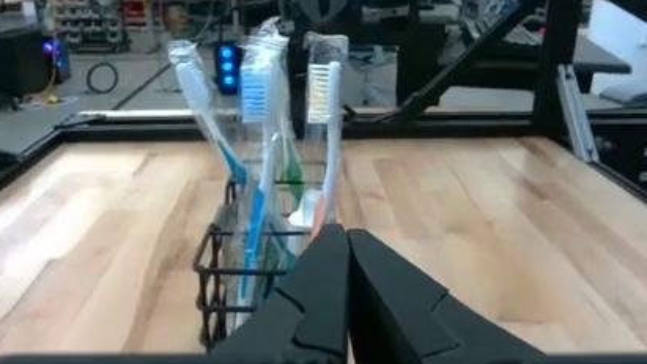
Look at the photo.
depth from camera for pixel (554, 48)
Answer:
~71.7 centimetres
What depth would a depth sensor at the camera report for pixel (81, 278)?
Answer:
~43.5 centimetres
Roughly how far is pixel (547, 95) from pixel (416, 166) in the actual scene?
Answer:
~24.2 centimetres
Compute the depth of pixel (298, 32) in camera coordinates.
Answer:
~55.2 centimetres
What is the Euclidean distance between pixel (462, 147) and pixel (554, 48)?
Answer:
~19.0 centimetres
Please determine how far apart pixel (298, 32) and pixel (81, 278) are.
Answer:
~32.9 centimetres
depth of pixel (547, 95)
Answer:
~73.9 centimetres
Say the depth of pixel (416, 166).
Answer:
~65.7 centimetres
